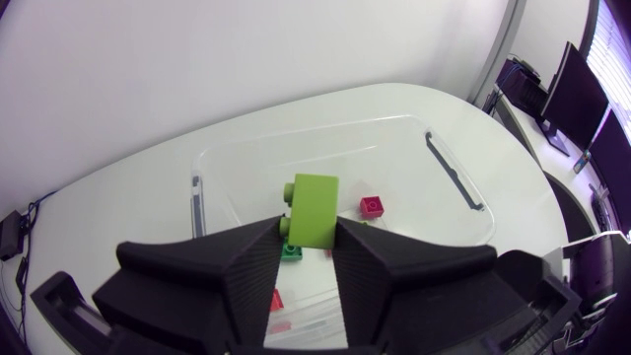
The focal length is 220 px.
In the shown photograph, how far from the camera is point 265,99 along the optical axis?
0.534 metres

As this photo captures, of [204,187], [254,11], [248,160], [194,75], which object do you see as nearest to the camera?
[204,187]

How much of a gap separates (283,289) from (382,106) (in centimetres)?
51.8

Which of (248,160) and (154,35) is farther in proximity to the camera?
(154,35)

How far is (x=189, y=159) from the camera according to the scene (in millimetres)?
417

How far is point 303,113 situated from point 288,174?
0.998ft

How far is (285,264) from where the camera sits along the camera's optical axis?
30.3cm

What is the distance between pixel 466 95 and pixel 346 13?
1.172 metres

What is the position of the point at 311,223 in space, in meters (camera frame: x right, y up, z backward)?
(0.002, -0.026, -0.089)

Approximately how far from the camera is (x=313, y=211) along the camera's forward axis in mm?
93

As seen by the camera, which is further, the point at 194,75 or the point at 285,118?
the point at 285,118

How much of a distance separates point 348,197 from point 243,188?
6.62 inches

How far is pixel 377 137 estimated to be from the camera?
26.7 cm

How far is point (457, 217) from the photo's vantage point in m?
0.220

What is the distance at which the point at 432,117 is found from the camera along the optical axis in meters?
0.582

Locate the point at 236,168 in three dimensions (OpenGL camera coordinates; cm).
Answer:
(-7.4, -0.8, -22.8)

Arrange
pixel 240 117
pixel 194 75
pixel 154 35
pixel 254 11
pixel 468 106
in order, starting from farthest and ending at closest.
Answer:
1. pixel 468 106
2. pixel 240 117
3. pixel 194 75
4. pixel 254 11
5. pixel 154 35

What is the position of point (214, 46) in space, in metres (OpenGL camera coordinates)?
(-0.181, 0.225, -0.374)

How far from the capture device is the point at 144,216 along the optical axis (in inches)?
12.69

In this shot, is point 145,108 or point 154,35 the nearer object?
point 154,35

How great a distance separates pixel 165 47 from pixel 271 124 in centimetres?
29.0

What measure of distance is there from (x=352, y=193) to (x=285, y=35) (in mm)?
359

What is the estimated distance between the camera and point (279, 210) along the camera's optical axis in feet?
0.994
